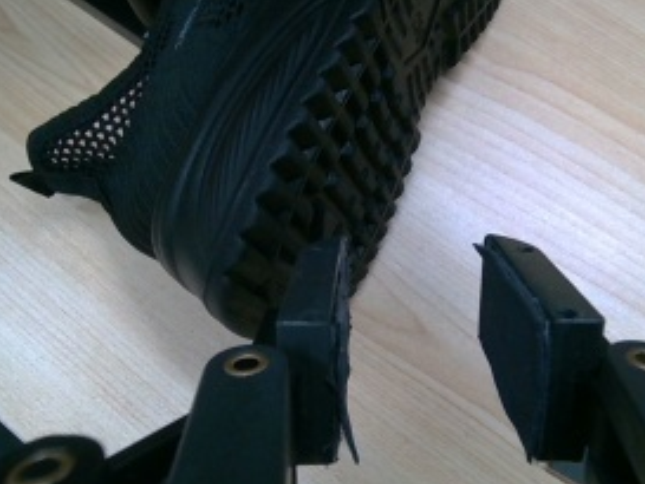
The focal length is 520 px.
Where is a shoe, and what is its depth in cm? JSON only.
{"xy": [239, 147], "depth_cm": 13.2}
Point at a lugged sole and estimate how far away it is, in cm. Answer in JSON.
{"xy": [327, 187], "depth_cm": 15.2}
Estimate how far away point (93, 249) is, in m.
0.206
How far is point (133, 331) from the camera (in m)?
0.196
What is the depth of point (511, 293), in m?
0.084
